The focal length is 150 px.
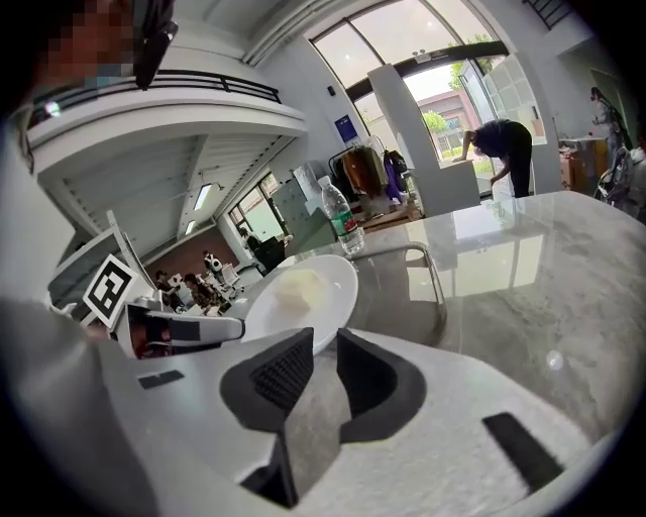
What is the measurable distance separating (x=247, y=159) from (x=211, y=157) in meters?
1.083

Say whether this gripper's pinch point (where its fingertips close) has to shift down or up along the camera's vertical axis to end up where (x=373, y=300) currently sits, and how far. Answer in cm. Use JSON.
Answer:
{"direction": "down", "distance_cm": 2.7}

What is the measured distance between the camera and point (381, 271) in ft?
0.997

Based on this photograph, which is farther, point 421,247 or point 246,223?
point 246,223

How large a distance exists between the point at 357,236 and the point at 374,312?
245 mm

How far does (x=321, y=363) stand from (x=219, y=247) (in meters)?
5.921

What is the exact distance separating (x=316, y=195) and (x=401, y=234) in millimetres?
2734

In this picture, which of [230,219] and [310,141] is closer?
[310,141]

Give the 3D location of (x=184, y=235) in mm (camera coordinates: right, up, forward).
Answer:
(-4638, 556, 3934)

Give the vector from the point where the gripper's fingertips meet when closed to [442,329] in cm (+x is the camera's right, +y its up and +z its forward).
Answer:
(14.6, -3.8, 3.5)

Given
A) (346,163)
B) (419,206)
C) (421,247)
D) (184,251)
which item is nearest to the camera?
(421,247)

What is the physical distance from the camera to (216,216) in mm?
4588

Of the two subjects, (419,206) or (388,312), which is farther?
(419,206)

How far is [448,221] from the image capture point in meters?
0.338

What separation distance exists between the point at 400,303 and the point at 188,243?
6.033 meters

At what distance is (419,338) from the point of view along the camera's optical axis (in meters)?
0.147

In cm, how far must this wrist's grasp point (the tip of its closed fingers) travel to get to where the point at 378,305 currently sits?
15.5

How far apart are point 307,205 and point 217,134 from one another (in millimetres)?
2039

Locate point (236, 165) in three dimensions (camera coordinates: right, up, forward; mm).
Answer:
(-2101, 2088, 3028)

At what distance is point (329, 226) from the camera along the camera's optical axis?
276.4cm

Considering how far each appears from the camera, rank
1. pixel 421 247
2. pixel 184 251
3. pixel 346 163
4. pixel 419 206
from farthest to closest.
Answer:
pixel 184 251 → pixel 346 163 → pixel 419 206 → pixel 421 247

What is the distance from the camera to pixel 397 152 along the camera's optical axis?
6.848ft

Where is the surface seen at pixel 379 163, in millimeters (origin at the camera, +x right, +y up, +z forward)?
(883, 1463, 2193)

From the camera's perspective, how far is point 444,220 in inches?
13.96

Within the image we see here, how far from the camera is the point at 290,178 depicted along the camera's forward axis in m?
3.371

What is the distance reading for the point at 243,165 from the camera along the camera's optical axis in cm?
325.6

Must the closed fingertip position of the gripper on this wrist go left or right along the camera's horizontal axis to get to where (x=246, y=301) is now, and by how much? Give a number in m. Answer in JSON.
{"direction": "left", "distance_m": 0.271}
